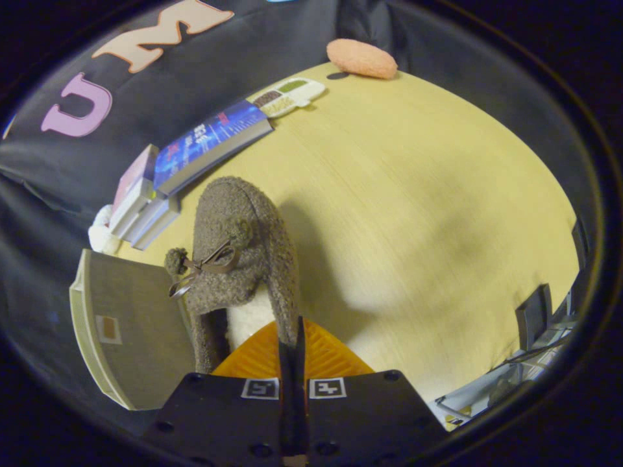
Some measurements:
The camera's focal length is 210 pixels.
(1) Give me the direct distance from the point at x=323, y=400 to the point at x=305, y=161. Use cm. A rough figure will do.
Solution: Around 32 centimetres.
(2) Give me the direct distance from the point at x=331, y=197 to the point at x=351, y=181. Use cm. A rough figure will do.
Solution: Around 4 centimetres.
(3) Give me the direct distance from the point at x=361, y=335 to the point at x=307, y=180. Use cm. A rough figure will do.
Solution: Around 24 centimetres.
(4) Pick the nearer of the point at x=305, y=161 and the point at x=323, y=400.
Solution: The point at x=323, y=400.
(5) Is the point at x=331, y=197 farther from the camera than the point at x=363, y=320?
Solution: Yes.
(6) Give me the range from the camera to the point at x=361, y=335. Use cm. A rough figure will do.
Solution: Around 20 centimetres.
(7) The point at x=307, y=180 is how far from the camera? Use cm. A rough figure will do.
Solution: Around 29 centimetres.
